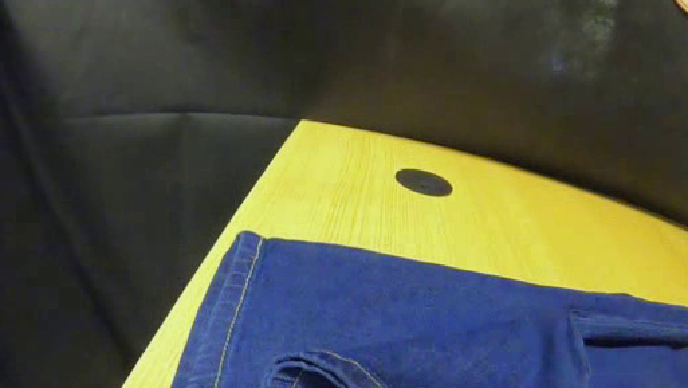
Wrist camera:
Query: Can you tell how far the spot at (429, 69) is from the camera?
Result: Maybe 0.465 m.
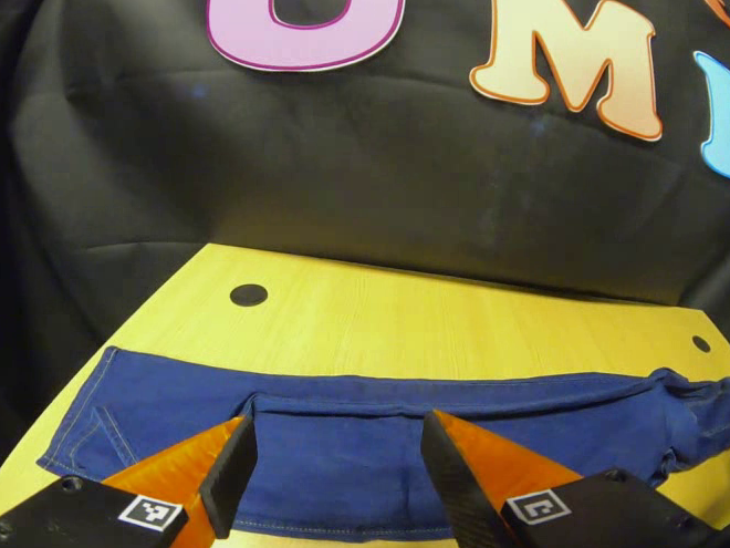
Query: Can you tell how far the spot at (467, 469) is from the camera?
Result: Maybe 0.090 m.
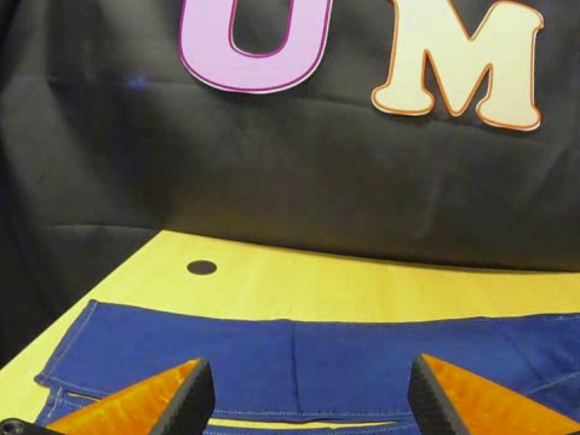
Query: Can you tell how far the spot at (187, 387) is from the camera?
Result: Maybe 0.122 m.
